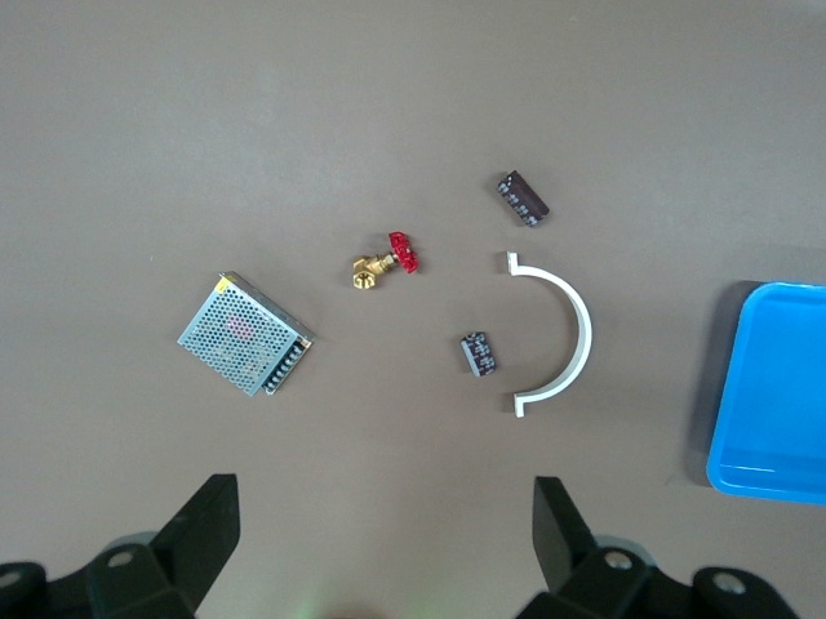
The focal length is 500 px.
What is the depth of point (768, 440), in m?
0.625
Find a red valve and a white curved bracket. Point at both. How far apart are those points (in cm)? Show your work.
Red valve: pixel (400, 244), depth ≈ 55.3 cm
White curved bracket: pixel (558, 386), depth ≈ 59.6 cm
Gap in the image plane ≈ 24.7 cm
Depth gap = 59.6 − 55.3 = 4.3 cm
Distance = √(gap in the image plane² + depth gap²) = √(24.7² + 4.3²) = 25.1 cm
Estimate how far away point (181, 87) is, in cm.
56.7
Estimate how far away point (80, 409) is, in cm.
63.8
